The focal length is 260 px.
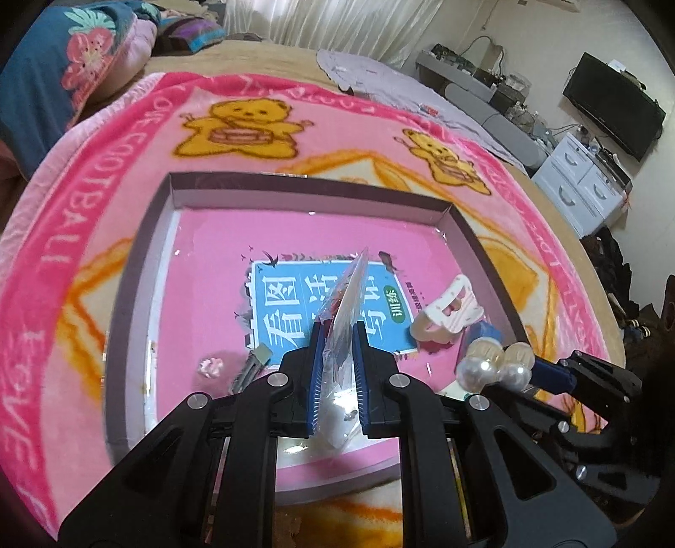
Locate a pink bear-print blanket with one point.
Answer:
(127, 139)

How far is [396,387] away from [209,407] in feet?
0.19

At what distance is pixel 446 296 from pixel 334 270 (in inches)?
3.64

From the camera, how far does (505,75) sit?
4.721 feet

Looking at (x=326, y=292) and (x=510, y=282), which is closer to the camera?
(x=326, y=292)

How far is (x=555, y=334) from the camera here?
0.26 m

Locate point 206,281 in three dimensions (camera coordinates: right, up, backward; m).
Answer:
(-0.095, -0.009, -0.172)

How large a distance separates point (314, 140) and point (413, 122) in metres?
0.33

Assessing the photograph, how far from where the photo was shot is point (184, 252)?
17.9cm

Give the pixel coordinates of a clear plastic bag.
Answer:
[348,304]

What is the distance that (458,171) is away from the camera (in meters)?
0.45

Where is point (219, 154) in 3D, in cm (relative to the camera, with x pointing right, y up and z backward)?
(-13.8, 13.4, -26.3)

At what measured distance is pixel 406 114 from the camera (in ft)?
1.73

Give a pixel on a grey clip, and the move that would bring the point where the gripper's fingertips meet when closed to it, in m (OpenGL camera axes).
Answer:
[253, 363], offset (-0.045, -0.017, 0.000)

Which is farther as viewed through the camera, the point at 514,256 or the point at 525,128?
the point at 525,128

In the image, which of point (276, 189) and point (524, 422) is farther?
point (276, 189)

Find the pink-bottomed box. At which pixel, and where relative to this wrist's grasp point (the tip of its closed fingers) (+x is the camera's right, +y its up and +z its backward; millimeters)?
(304,186), offset (-29, 110, -97)

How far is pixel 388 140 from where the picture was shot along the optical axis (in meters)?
0.42

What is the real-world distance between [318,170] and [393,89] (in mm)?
682

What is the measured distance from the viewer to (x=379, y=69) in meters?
1.06

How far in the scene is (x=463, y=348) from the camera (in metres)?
0.19
